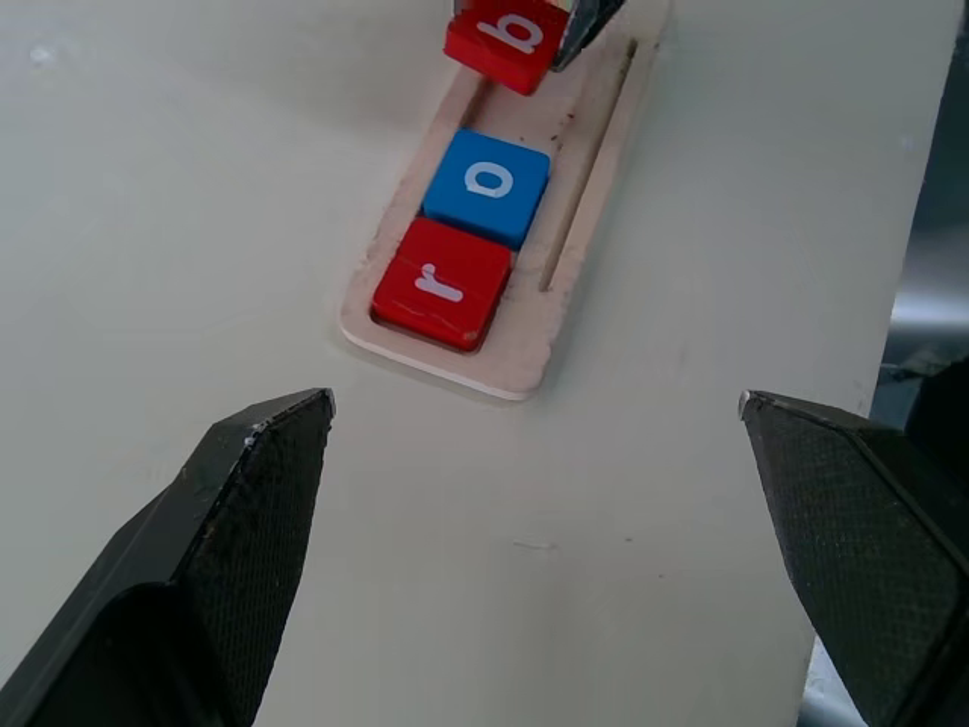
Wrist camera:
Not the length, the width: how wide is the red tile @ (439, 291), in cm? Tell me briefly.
Close to 3.1 cm.
